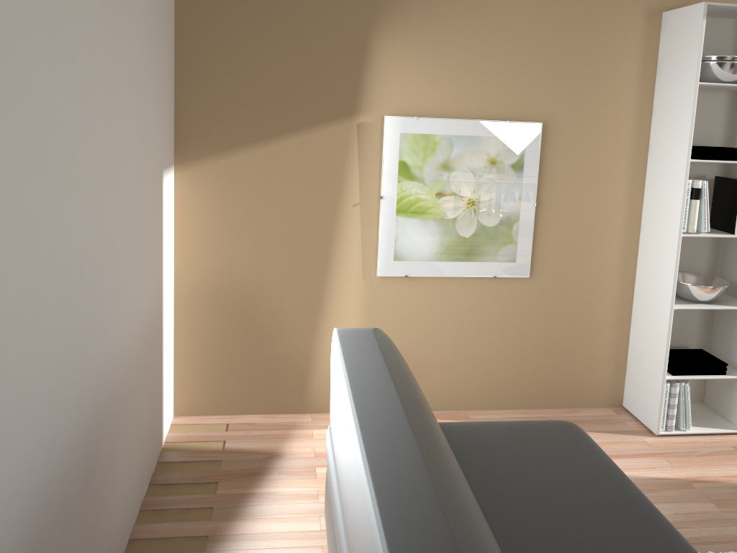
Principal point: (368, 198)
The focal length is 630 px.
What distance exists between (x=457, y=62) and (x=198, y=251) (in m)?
1.59

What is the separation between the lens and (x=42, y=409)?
1432mm

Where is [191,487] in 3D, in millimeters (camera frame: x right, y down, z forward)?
(-737, 1205, 2642)

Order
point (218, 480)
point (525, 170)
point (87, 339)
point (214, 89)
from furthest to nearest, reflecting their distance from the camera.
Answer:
point (525, 170) > point (214, 89) > point (218, 480) > point (87, 339)

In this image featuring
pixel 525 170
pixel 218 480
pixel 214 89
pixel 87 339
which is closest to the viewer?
pixel 87 339

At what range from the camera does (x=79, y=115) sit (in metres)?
1.63

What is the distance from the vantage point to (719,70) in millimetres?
3057

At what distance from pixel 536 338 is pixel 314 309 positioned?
122 centimetres

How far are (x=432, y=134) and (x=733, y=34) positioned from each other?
169cm

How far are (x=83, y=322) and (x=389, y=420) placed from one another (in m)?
0.86

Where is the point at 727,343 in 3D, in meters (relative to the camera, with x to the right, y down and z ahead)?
(1.94, 0.78, 3.43)

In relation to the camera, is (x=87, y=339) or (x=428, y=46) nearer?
(x=87, y=339)

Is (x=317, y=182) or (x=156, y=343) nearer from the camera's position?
(x=156, y=343)

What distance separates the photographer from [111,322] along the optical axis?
6.56 ft

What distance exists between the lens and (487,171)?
3228 millimetres

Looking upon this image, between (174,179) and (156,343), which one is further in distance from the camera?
(174,179)

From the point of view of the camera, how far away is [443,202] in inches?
127

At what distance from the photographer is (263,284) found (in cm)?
319

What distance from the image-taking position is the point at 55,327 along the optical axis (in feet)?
4.91

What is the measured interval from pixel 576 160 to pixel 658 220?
51 cm

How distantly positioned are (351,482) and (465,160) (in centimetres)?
196

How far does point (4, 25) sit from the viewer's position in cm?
119

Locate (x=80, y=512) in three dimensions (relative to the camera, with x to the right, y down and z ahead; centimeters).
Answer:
(-79, 86, 173)
